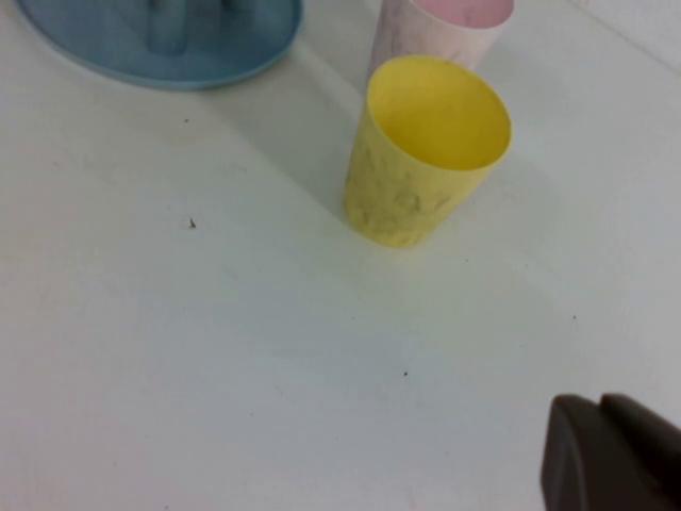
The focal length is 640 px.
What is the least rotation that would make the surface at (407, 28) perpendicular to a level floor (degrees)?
8
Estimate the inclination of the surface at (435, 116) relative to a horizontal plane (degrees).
83
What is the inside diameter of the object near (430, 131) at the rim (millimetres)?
72
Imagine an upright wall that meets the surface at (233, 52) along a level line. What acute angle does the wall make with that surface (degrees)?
89
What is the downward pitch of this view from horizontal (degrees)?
54
